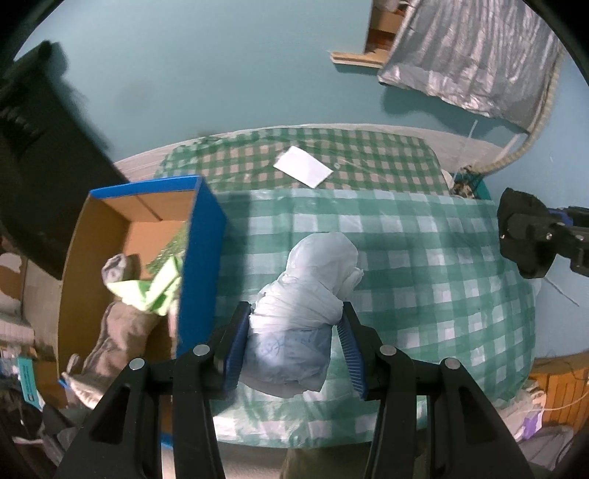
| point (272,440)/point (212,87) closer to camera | point (272,440) |
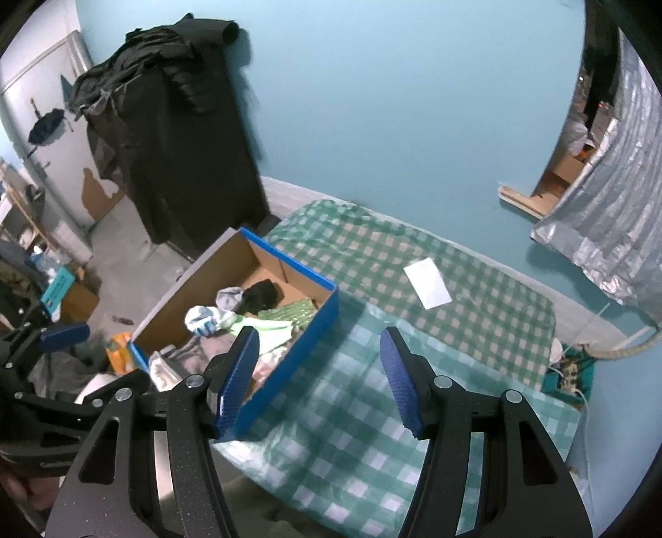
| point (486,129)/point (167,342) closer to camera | point (167,342) |
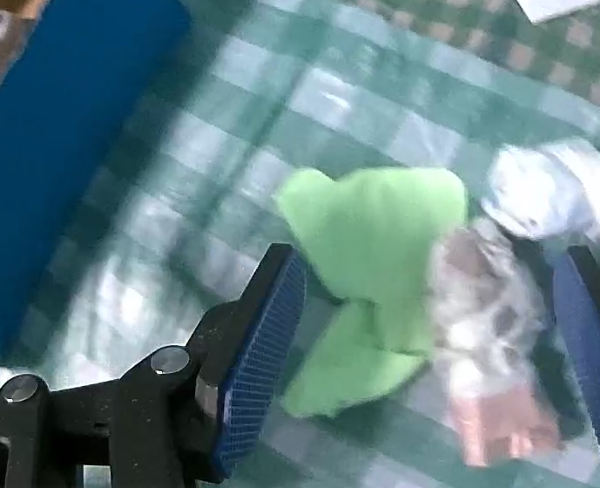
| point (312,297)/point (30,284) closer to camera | point (312,297) |
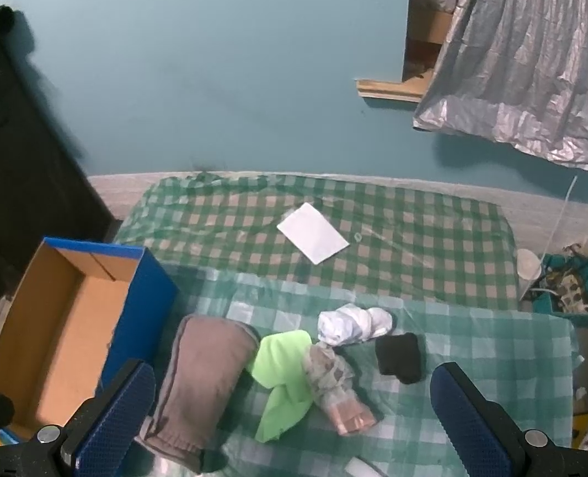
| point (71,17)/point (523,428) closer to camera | point (523,428) |
